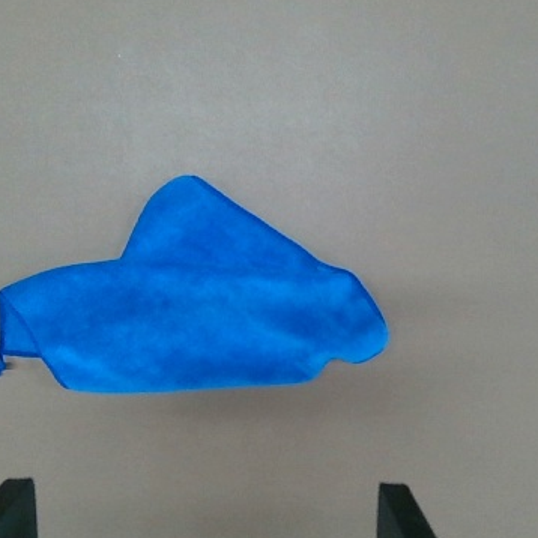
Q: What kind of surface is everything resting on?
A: A plain, smooth grey surface
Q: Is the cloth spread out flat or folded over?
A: It is loosely folded over on itself.
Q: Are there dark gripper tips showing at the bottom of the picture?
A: Yes, two dark tips poke in along the bottom edge.
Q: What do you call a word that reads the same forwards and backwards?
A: A word that reads the same in both directions is called a palindrome.
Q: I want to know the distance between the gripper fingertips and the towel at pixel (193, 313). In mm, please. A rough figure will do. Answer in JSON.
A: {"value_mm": 375}
